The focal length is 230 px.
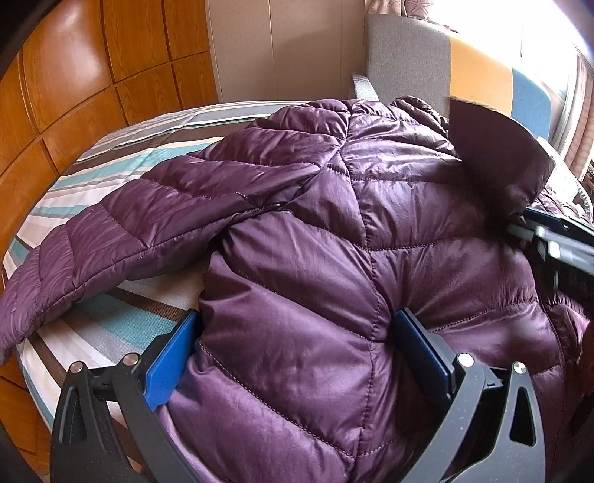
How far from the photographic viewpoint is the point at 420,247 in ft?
0.360

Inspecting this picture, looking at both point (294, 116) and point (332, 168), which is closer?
point (332, 168)

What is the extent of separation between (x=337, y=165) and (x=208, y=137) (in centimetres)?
20.9

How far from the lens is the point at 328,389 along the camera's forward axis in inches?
2.70

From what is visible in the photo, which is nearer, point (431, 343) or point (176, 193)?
point (431, 343)

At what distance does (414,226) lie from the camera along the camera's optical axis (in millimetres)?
118

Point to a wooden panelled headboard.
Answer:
(92, 74)

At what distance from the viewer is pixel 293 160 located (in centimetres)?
15.9

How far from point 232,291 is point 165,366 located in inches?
1.77

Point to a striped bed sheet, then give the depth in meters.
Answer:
(111, 163), 0.283 meters

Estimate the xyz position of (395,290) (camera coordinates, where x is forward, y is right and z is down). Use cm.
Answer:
(9.9, 4.7, 2.0)

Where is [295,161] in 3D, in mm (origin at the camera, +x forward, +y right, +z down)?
(158, 0, -63)

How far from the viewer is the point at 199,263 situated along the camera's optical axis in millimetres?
136

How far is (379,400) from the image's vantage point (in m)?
0.069

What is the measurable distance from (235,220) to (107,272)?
0.087 m

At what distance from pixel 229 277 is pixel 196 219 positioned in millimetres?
45

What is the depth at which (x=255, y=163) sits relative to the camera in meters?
0.171

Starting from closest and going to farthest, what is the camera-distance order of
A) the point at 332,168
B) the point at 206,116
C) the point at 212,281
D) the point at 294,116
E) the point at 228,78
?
the point at 212,281 → the point at 332,168 → the point at 294,116 → the point at 206,116 → the point at 228,78

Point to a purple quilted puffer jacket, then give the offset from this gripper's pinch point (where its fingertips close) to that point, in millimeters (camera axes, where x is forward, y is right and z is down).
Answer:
(334, 207), offset (-4, 22, -57)

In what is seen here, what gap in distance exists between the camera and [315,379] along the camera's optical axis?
71 millimetres
